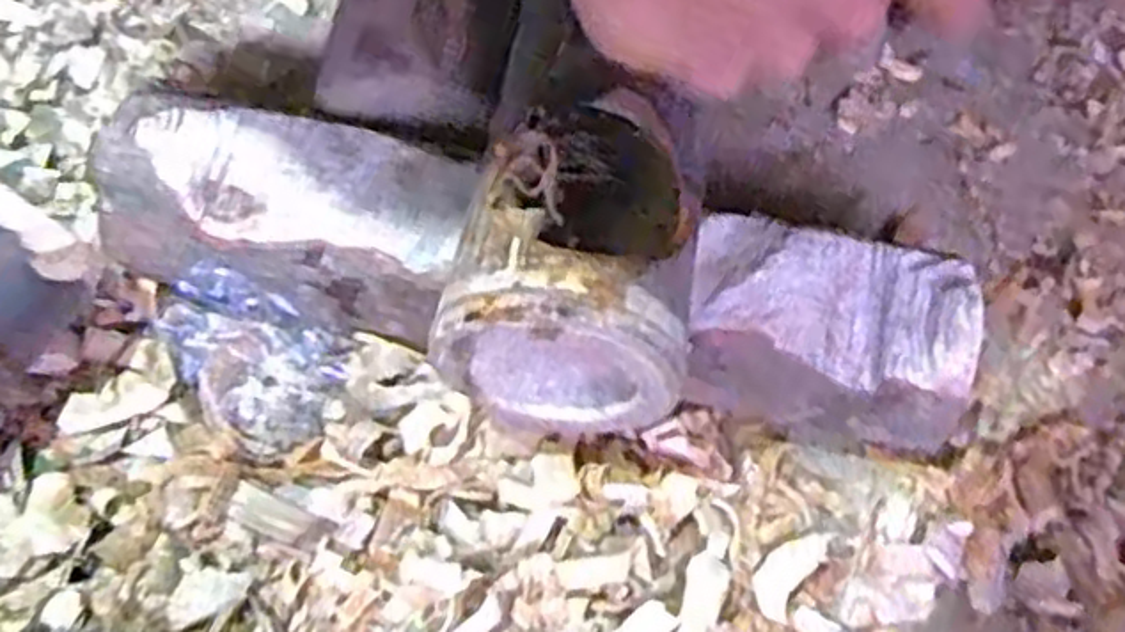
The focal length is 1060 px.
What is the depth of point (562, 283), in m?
0.288
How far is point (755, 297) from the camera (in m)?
0.356
